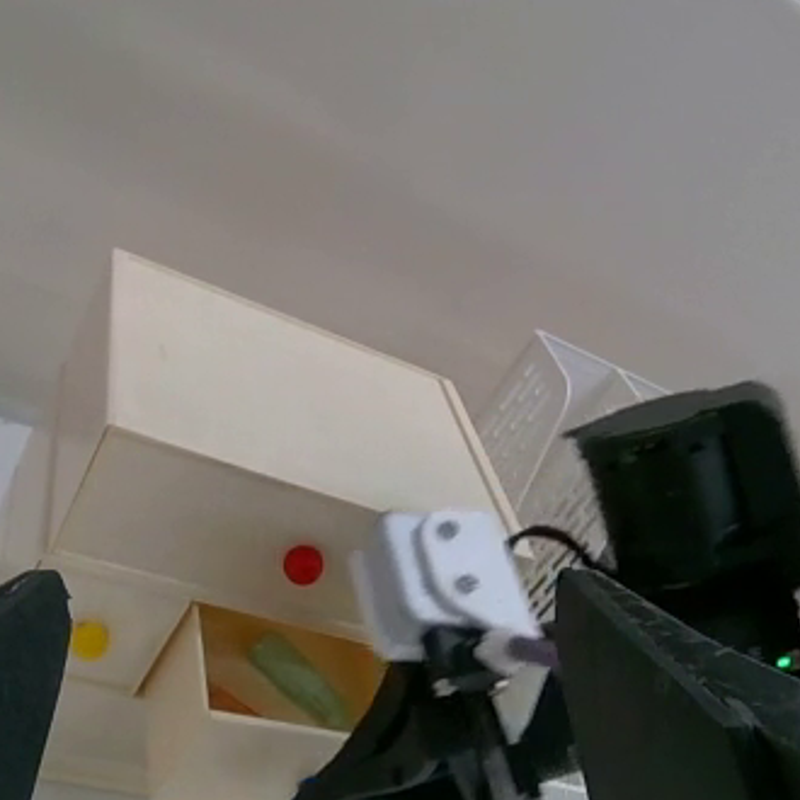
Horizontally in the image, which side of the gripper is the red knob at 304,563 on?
Left.

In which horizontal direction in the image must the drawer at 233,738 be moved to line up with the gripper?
Right.

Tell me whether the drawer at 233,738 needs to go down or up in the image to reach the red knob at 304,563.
Up.

